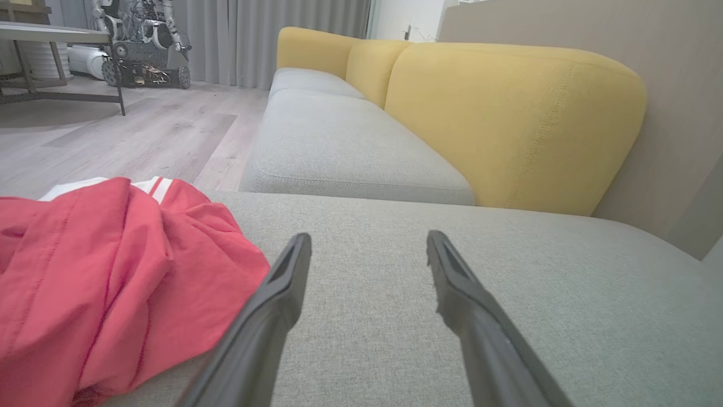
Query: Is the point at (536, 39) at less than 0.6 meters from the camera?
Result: No
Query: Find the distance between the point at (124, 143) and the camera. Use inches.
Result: 57.3 inches
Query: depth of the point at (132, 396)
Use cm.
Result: 17.4 centimeters
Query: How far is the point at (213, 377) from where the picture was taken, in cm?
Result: 5.9 centimeters
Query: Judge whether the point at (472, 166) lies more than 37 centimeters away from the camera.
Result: Yes
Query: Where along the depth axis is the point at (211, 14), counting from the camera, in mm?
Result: 3052 millimeters
